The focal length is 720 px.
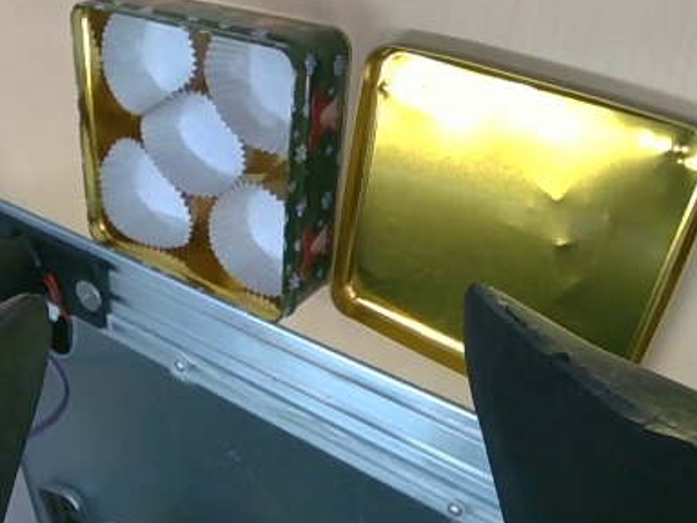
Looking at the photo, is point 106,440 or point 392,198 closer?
point 392,198

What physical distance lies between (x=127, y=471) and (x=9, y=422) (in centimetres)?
62.7

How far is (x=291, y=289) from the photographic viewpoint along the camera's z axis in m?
0.421

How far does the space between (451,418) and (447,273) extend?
0.337 feet

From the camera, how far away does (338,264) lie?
0.446 metres

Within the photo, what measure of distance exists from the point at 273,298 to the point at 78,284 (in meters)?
0.262

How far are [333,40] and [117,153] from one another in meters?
0.182

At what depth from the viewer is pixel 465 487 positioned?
48.1 centimetres

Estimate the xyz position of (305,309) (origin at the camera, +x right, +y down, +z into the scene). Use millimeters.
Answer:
(-30, 32, 490)

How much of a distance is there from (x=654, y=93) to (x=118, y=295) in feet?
1.441

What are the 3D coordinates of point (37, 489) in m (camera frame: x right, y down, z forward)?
(-0.366, 0.268, 0.827)

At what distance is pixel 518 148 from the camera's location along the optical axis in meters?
0.366

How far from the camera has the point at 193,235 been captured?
1.547 ft

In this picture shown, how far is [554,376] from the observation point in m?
0.103

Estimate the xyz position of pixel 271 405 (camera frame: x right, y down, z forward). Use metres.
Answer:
(-0.059, 0.109, 0.549)

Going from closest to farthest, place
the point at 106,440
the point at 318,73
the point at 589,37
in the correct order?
the point at 589,37 → the point at 318,73 → the point at 106,440

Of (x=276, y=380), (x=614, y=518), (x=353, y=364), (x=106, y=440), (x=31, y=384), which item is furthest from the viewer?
(x=106, y=440)

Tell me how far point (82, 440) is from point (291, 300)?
16.58 inches

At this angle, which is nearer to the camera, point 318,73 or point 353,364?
point 318,73

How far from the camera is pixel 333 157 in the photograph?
410mm

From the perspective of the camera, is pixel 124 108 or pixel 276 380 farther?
pixel 276 380

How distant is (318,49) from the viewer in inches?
14.44

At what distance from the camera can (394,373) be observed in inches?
18.60
